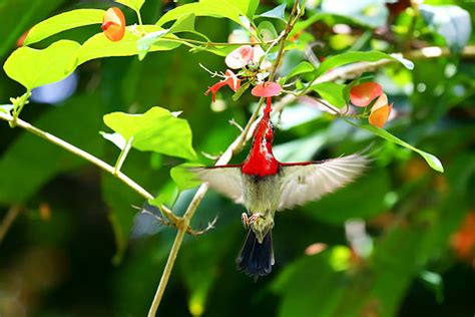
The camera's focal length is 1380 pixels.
<question>I want to know how far the green leaf near 120,46 is from the camera. (in centimeters) No need to be exact.</question>
<answer>72</answer>
<question>For this image, is the camera closer to the spot at 307,137 or not, when compared with the bird near 274,190? Answer yes or no.</question>
<answer>No</answer>
<question>Estimate the camera's range to the yellow-green leaf near 154,131. (in centimeters) No need to be exact.</question>
<answer>77</answer>
